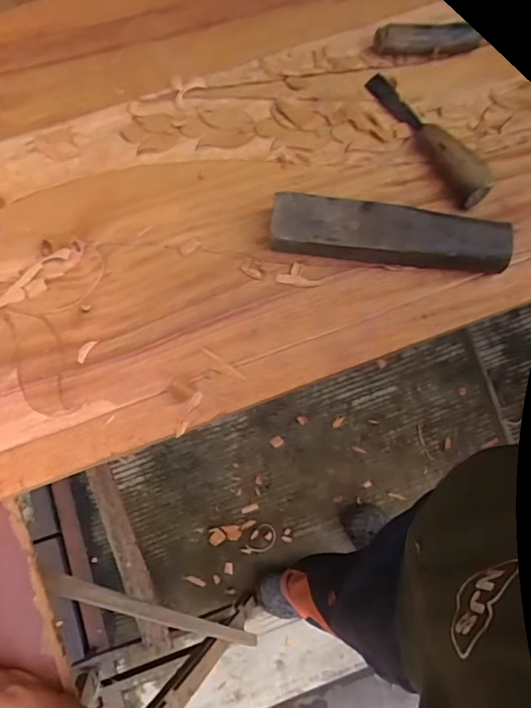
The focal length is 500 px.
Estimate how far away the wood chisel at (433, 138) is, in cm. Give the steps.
Edges: (377, 74), (479, 203)
Actual span ~ 19.4 cm
Span in the image = sqrt((479 - 377)**2 + (203 - 74)**2) = 164 px
Depth = focal length * actual span / span in the image = 500 * 19.4 / 164 = 59.1 cm
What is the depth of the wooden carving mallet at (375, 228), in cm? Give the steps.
Edges: (270, 220), (513, 249)
Actual span ~ 27.2 cm
Span in the image = sqrt((513 - 270)**2 + (249 - 220)**2) = 245 px
Depth = focal length * actual span / span in the image = 500 * 27.2 / 245 = 55.5 cm
